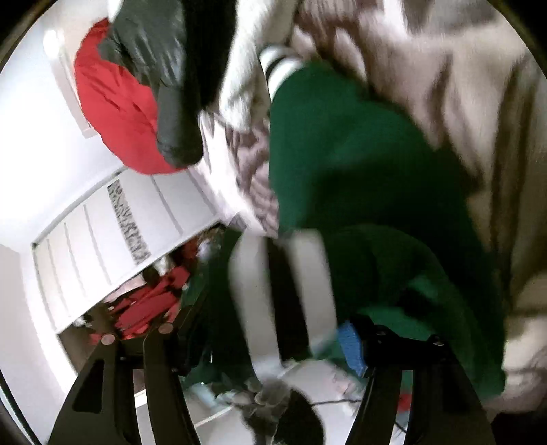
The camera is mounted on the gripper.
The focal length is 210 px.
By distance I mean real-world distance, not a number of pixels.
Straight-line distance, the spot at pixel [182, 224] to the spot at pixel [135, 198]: 0.39 metres.
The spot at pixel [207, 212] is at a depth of 1.28 metres.
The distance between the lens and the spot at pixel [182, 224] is 1.24 metres.
